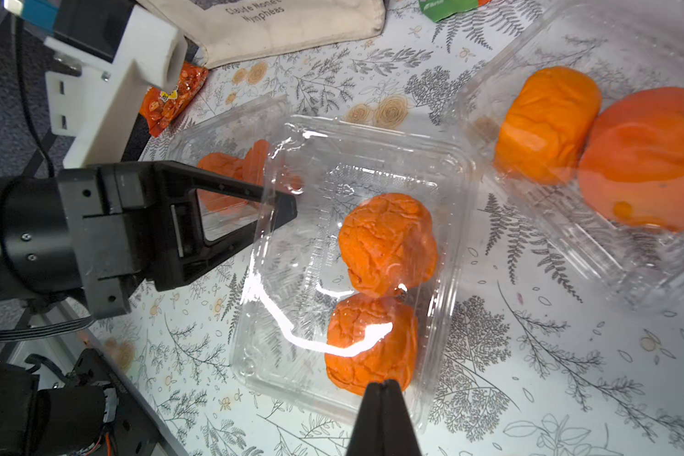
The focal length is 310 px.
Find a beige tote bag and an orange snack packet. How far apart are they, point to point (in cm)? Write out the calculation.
Beige tote bag: at (253, 1), depth ≈ 40.1 cm
Orange snack packet: at (161, 104), depth ≈ 49.8 cm
Gap in the image plane ≈ 20.8 cm
Depth gap = 49.8 − 40.1 = 9.7 cm
Distance = √(gap in the image plane² + depth gap²) = √(20.8² + 9.7²) = 23.0 cm
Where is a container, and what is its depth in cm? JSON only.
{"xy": [610, 34], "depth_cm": 26.1}
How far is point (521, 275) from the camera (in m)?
0.230
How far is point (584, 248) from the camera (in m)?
0.219
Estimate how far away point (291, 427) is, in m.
0.268
